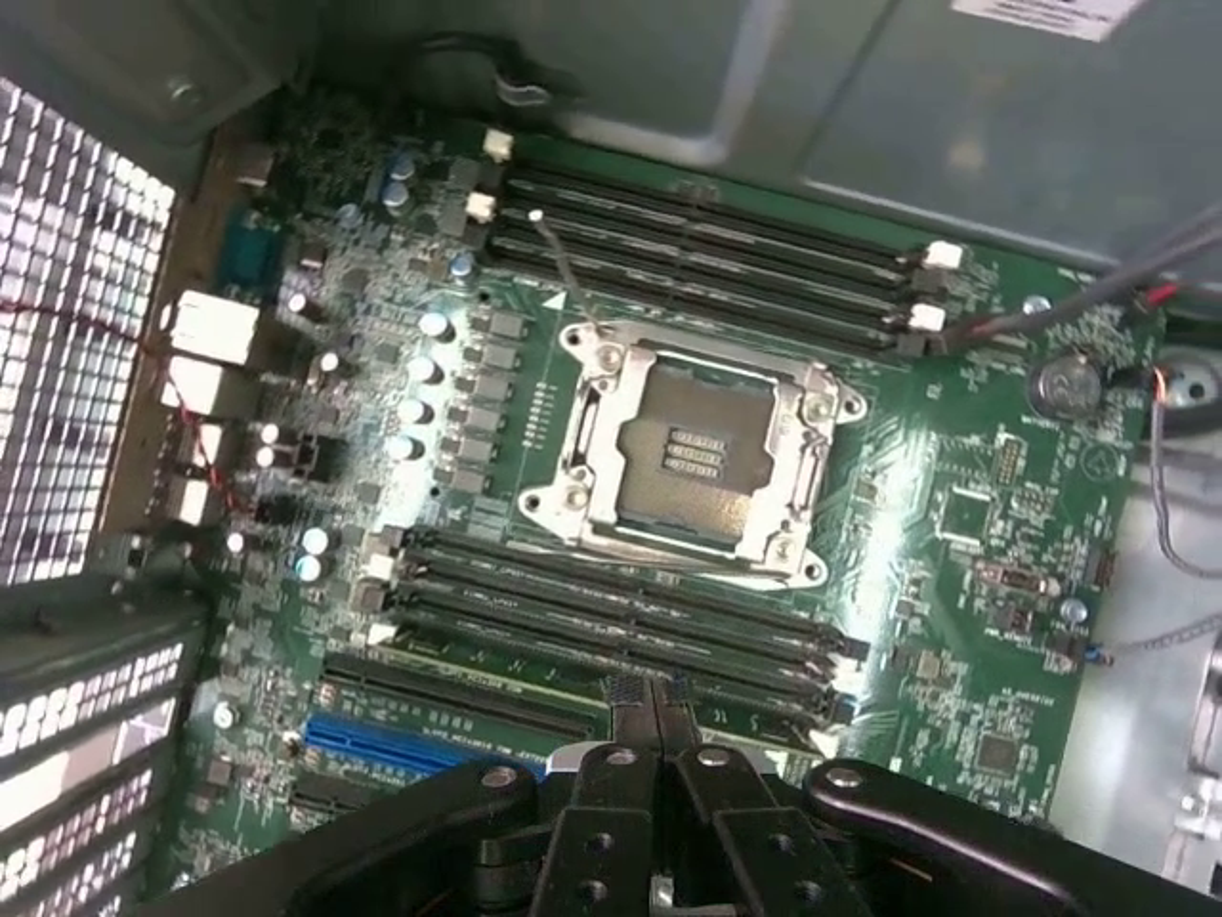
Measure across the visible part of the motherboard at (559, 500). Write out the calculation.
Real size ≈ 29.5 cm
Opposite edges: (234, 491), (1118, 516)
Apparent size = √((1118 - 234)² + (516 - 491)²) = 884 px
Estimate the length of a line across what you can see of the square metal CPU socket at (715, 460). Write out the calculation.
Real size ≈ 8.4 cm
Opposite edges: (567, 426), (820, 485)
Apparent size = √((820 - 567)² + (485 - 426)²) = 260 px
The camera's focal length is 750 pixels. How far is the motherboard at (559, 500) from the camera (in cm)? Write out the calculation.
Depth = focal length · real size / apparent size = 750 · 29.5 / 884 = 25.0 cm
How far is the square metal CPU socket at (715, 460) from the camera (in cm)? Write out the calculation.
Depth = focal length · real size / apparent size = 750 · 8.4 / 260 = 24.2 cm
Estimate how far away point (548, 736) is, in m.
0.247
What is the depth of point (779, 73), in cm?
19.2
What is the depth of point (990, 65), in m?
0.168
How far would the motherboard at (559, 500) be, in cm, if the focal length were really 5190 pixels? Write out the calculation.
Depth = focal length · real size / apparent size = 5190 · 29.5 / 884 = 173.2 cm
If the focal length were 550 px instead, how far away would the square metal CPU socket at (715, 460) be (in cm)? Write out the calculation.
Depth = focal length · real size / apparent size = 550 · 8.4 / 260 = 17.8 cm
